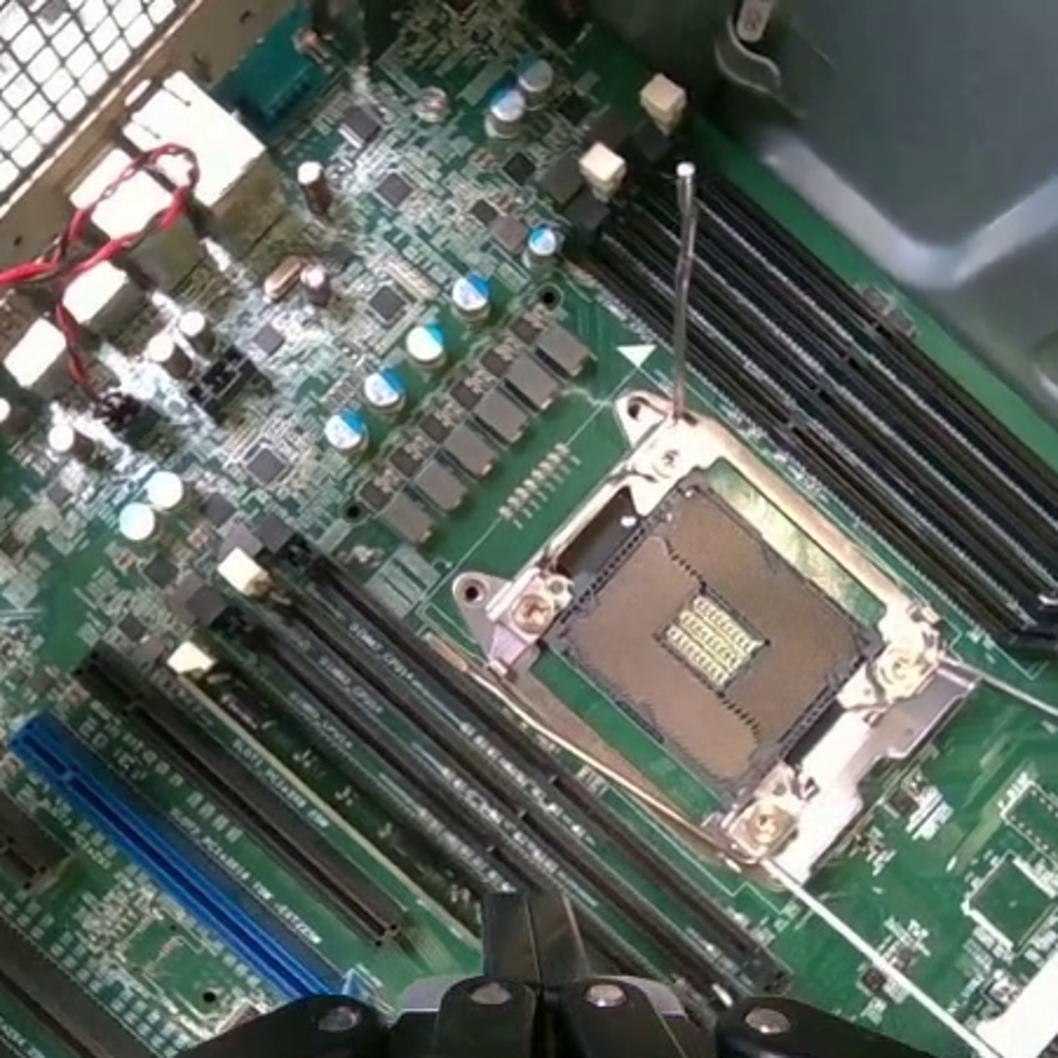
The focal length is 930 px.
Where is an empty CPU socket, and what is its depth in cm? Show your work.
Position in the image: (723, 629)
Endpoints: (636, 723), (815, 512)
Size in pixels = √((815 − 636)² + (723 − 512)²) = 277 px
True size ≈ 6.4 cm
Distance from the camera = focal length × true size ÷ size in pixels = 930 × 6.4 ÷ 277 = 21.5 cm
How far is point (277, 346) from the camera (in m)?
0.211
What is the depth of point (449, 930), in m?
0.208
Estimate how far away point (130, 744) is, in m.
0.208
